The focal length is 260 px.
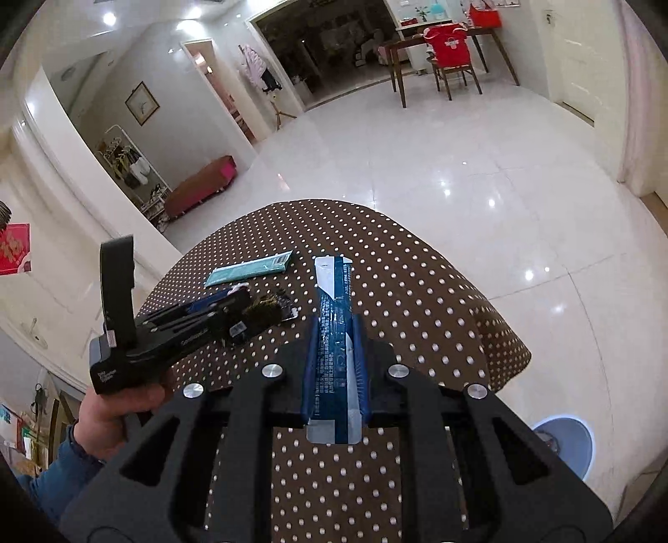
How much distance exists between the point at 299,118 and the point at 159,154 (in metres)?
2.240

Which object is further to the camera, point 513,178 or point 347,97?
point 347,97

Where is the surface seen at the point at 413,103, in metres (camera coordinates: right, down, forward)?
(0.837, -1.640, 2.275)

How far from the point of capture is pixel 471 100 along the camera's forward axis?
6.167 feet

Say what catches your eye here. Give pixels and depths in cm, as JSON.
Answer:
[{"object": "blue wrapper", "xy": [332, 334], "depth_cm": 10.3}]

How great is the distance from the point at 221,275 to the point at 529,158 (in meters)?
1.662

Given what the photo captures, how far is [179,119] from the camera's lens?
7.965 feet

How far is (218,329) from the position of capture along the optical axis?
0.535 ft

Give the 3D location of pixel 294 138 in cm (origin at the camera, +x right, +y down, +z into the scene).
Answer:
(-51.5, -154.4, 301.0)

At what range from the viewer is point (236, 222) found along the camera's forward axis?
16.10 inches

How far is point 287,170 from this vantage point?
7.654 ft

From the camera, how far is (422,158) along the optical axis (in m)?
1.538

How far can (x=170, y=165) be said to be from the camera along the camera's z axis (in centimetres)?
282.8

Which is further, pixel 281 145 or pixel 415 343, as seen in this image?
pixel 281 145

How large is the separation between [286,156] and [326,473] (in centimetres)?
284.7

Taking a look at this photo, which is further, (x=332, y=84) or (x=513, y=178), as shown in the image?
(x=332, y=84)

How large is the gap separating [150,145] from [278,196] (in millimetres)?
2330

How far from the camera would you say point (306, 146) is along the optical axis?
2552 millimetres
